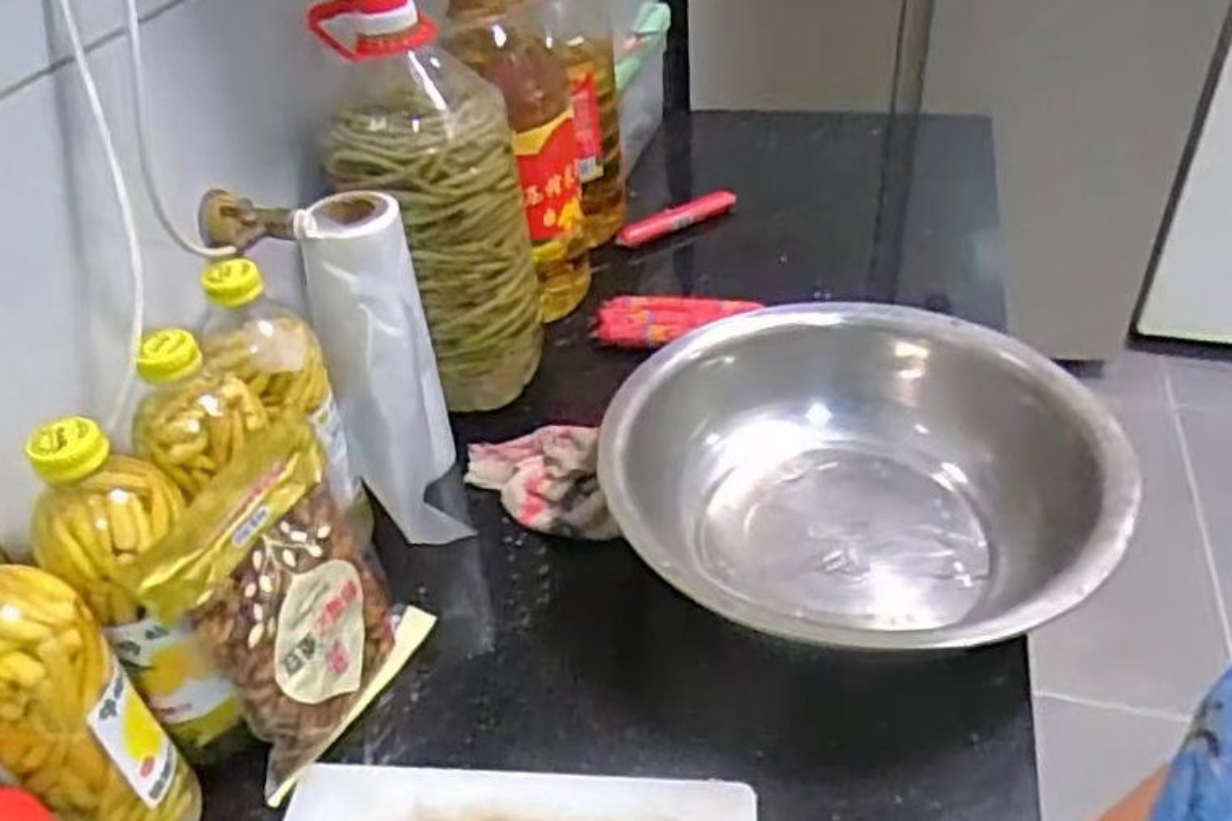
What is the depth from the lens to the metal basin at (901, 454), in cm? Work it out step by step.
Opposite edges: (595, 468), (1140, 468)
True size parallel to the image plane ≈ 41.7 cm
Size in pixels = 1140 − 595 = 545 px
Focal length ≈ 970 px
Depth = focal length × true size ÷ size in pixels = 970 × 41.7 ÷ 545 = 74.2 cm
